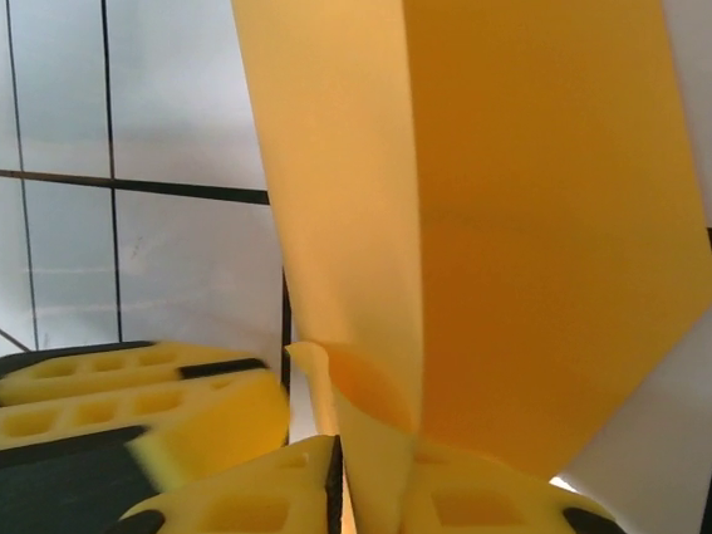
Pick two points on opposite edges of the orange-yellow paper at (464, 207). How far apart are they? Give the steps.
Actual span ≈ 9.0 cm
Endpoints: (283, 243), (691, 163)
Apparent span = √((691 − 283)² + (243 − 163)²) = 416 px
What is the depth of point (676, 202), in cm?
7.6
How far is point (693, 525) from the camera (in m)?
0.080
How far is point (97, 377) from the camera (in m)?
0.117
